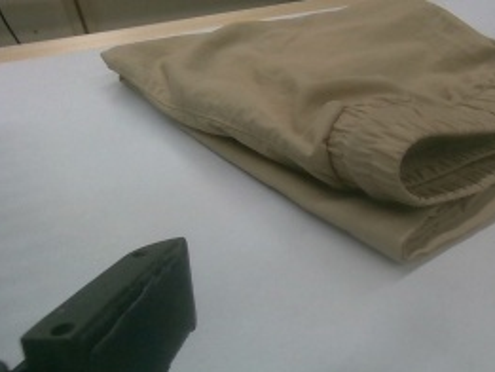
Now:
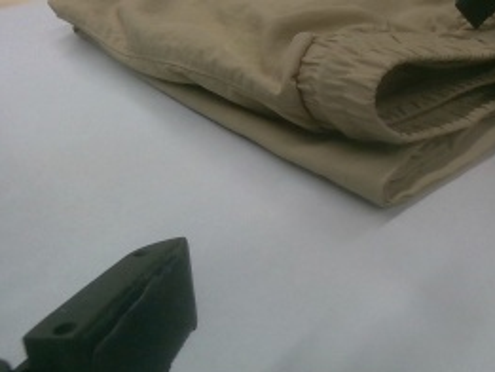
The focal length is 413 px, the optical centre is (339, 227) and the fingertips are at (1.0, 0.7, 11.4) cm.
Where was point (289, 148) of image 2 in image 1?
[314, 202]
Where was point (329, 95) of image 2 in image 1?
[356, 161]
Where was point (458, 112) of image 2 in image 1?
[470, 178]
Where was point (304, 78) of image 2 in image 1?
[334, 143]
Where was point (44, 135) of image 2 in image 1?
[88, 175]
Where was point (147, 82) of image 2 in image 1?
[184, 131]
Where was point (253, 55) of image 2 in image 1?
[285, 115]
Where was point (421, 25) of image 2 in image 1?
[438, 94]
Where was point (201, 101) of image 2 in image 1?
[235, 152]
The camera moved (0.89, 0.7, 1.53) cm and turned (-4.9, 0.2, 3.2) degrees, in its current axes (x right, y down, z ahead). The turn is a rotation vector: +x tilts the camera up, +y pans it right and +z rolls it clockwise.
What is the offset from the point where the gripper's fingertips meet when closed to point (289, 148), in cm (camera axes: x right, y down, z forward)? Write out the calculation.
Same point in image 1: (314, 202)
Lens distortion: small
Without the rotation = (314, 202) rotated by (4.9, -0.2, -3.2) degrees = (310, 168)
Shift in x = 310 − 289 = 21 px
Pixels from centre = 310 − 339 = -29 px
Depth = (focal length × move right − pixels from centre × move ahead) / shift = (413 × 0.89 − (-29) × 1.53) / 21 = (367.57 − (-44.37)) / 21 = 411.94 / 21 = 19.6 cm
Right of the camera = (x − centre x) × depth / focal length = (289 − 339) × 19.6 / 413 = -2.4 cm
Down from the camera = (y − centre y) × depth / focal length = (148 − 227) × 19.6 / 413 = -3.7 cm
From the fingertips = (right, down, depth) − fingertips = (-2.4, -3.7, 19.6) − (1.0, 0.7, 11.4) = (-3.4, -4.4, 8.2) cm
If I closed now, would that point be between the fingertips? no
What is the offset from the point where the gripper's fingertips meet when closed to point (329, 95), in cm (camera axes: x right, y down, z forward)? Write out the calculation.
Same point in image 1: (356, 161)
Lens distortion: small
Without the rotation = (356, 161) rotated by (4.9, -0.2, -3.2) degrees = (350, 123)
Shift in y = 123 − 95 = 28 px
Pixels from centre = 123 − 227 = -104 px
Depth = (focal length × move down − pixels from centre × move ahead) / shift = (413 × 0.7 − (-104) × 1.53) / 28 = (289.1 − (-159.12)) / 28 = 448.22 / 28 = 16.0 cm
Right of the camera = (x − centre x) × depth / focal length = (329 − 339) × 16.0 / 413 = -0.4 cm
Down from the camera = (y − centre y) × depth / focal length = (95 − 227) × 16.0 / 413 = -5.1 cm
From the fingertips = (right, down, depth) − fingertips = (-0.4, -5.1, 16.0) − (1.0, 0.7, 11.4) = (-1.4, -5.8, 4.6) cm
If I closed now, would that point be between the fingertips? no
